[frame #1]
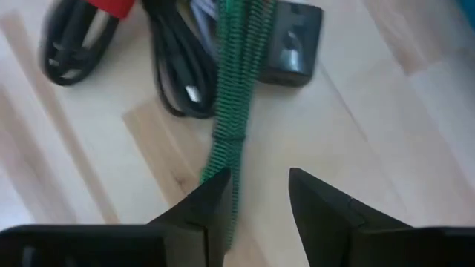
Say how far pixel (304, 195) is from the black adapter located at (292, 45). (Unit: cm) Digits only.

8.1

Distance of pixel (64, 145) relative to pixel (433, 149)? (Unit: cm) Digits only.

24.6

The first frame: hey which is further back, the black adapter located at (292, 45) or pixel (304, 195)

black adapter located at (292, 45)

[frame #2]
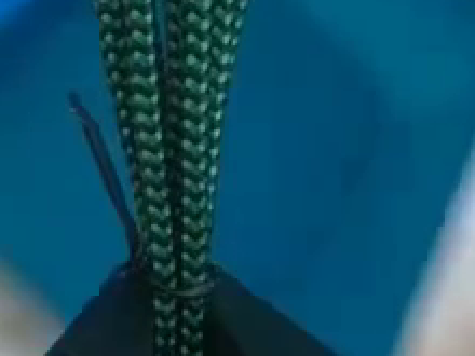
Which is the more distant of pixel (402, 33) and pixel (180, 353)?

pixel (402, 33)

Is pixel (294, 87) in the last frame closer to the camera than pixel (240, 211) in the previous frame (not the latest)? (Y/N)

N.

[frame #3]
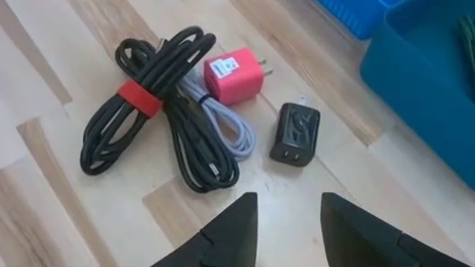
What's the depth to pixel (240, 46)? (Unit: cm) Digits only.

31.5

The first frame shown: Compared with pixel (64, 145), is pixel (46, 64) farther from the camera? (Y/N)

N.

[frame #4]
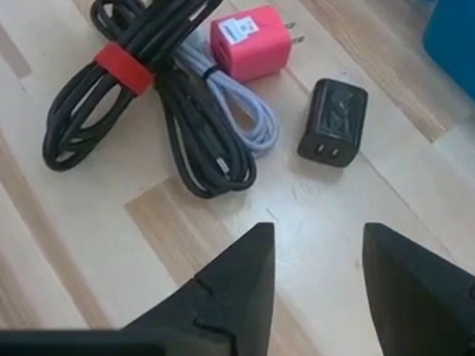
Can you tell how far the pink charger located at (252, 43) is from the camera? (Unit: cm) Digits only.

25.8

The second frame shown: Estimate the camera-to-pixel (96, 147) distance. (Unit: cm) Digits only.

29.7

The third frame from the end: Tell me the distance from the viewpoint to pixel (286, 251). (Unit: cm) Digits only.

34.0

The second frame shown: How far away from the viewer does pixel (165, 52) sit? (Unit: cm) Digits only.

8.1

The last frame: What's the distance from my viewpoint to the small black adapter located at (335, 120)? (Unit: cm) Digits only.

24.3

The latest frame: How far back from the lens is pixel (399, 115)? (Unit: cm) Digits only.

28.7

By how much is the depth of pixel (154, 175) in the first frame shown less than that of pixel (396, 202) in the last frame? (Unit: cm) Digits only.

10.2

